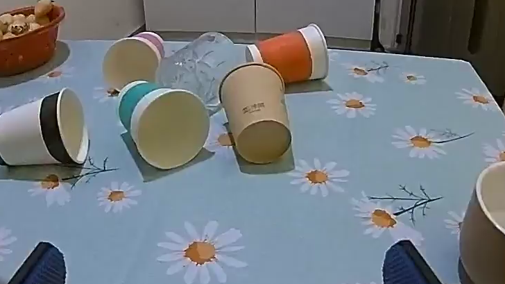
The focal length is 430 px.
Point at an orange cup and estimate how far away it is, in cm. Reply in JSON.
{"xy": [289, 53], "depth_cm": 50.5}
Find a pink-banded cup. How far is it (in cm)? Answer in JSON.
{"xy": [131, 60], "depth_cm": 51.8}
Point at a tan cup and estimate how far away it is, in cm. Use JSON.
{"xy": [258, 114], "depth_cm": 37.8}
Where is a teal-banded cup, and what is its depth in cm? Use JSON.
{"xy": [162, 124], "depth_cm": 38.0}
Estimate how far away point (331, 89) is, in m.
0.529
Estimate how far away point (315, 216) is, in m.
0.337
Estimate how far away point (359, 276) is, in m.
0.281
